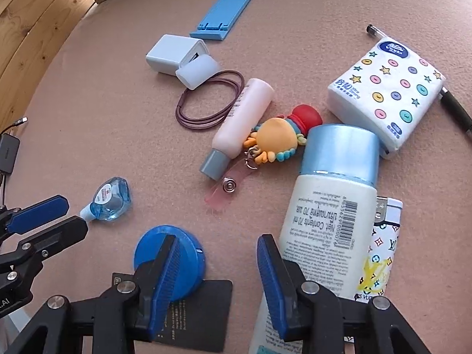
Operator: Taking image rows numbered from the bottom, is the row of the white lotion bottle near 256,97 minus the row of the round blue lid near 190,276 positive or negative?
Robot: positive
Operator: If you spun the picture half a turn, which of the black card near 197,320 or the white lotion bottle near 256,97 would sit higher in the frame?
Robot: the black card
